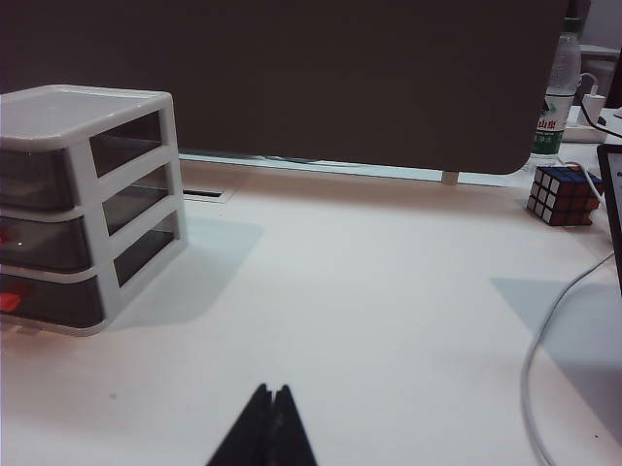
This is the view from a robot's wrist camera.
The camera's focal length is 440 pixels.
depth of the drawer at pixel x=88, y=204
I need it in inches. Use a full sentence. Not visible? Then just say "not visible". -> The distance between the lens and the drawer at pixel x=88, y=204 is 12.5 inches.
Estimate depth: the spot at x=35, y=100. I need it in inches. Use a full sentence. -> The spot at x=35, y=100 is at a depth of 14.8 inches.
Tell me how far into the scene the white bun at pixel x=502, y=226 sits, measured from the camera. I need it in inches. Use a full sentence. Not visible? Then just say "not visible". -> not visible
